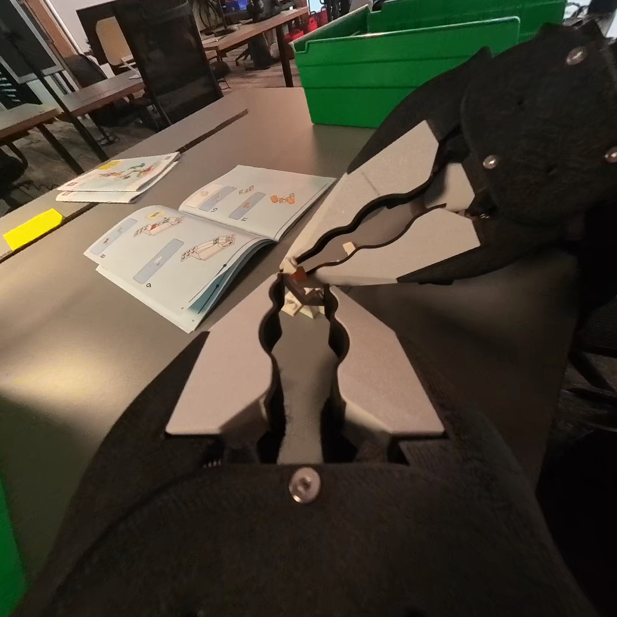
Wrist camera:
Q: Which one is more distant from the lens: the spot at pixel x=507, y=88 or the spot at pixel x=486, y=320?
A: The spot at pixel x=486, y=320
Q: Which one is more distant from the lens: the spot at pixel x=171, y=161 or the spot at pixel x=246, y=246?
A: The spot at pixel x=171, y=161
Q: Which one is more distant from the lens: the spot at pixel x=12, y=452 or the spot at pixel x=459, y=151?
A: The spot at pixel x=12, y=452
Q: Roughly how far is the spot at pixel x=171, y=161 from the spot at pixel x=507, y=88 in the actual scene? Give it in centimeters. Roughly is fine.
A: 49 cm
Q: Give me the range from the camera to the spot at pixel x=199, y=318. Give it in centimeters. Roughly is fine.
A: 22 cm
